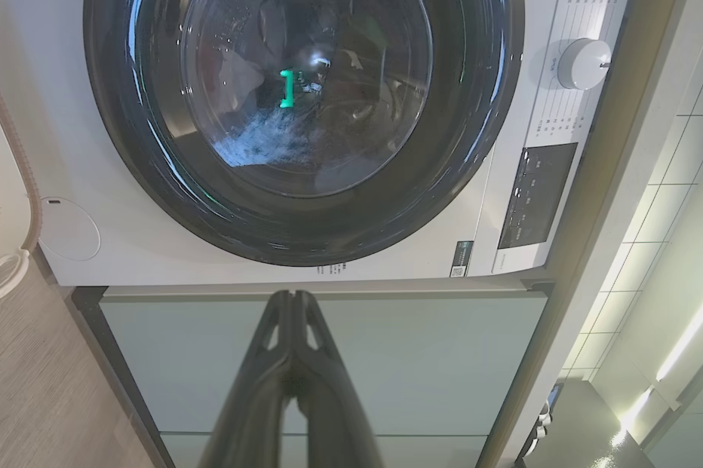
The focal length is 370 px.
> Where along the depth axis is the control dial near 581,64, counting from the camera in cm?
42.9
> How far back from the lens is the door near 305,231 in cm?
51.6
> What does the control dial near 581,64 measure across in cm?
6.1
